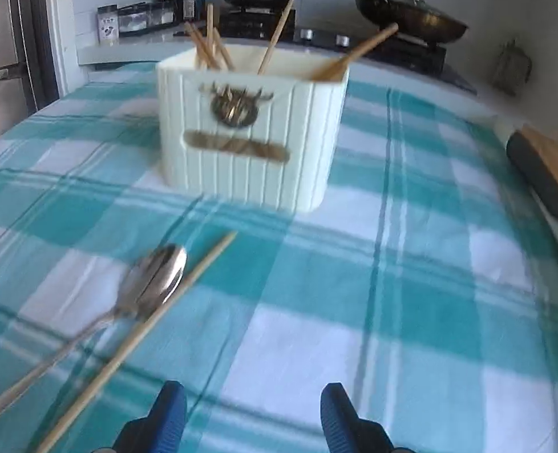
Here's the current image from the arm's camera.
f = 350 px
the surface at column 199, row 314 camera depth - 22.6 cm
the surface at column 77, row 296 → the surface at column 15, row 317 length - 5.5 cm
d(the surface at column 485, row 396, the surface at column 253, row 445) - 16.6 cm
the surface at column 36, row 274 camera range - 23.7 cm
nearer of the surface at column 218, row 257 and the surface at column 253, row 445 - the surface at column 253, row 445
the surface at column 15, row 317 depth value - 20.1 cm
